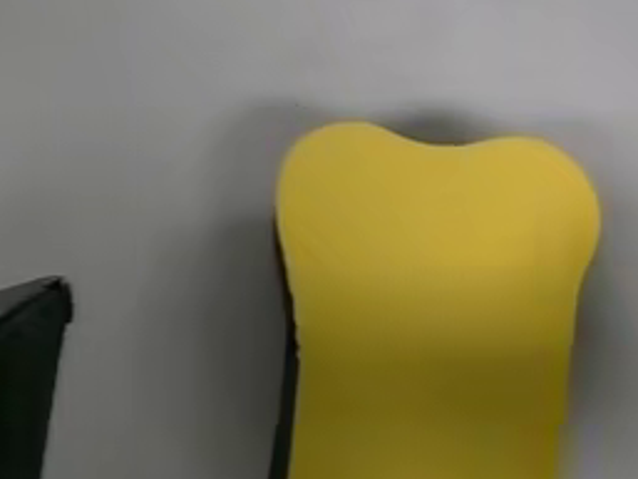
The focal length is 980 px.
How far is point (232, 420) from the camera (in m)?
0.134
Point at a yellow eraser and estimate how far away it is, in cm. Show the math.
Position in the image: (415, 452)
Opposite edges: (290, 448), (559, 472)
Span in pixels = sqrt((559 - 290)^2 + (472 - 448)^2) = 270 px
Actual span ≈ 3.2 cm
Depth = focal length * actual span / span in pixels = 980 * 3.2 / 270 = 11.6 cm
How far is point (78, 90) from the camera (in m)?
0.146
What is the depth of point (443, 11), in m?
0.151
